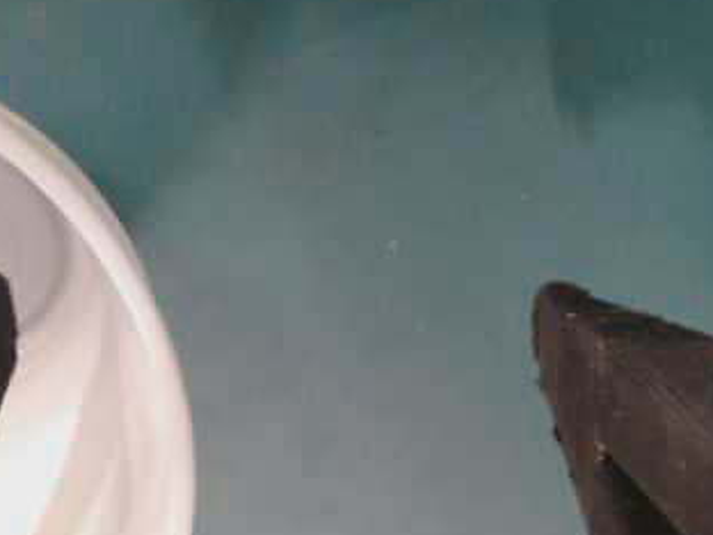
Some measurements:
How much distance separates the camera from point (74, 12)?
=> 19.6 cm
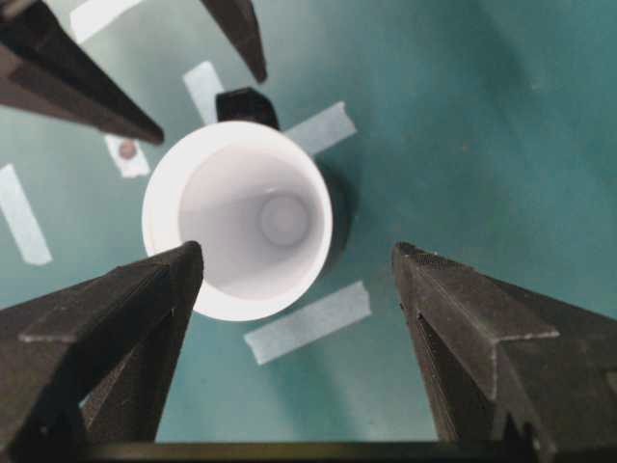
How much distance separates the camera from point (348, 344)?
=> 32.2 cm
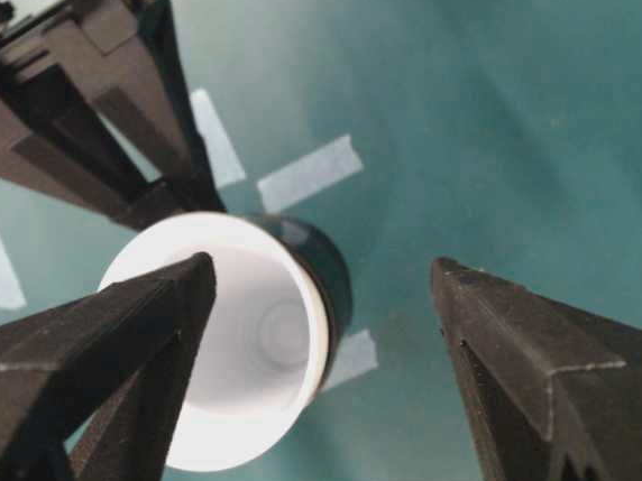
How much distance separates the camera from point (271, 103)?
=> 35.1 cm
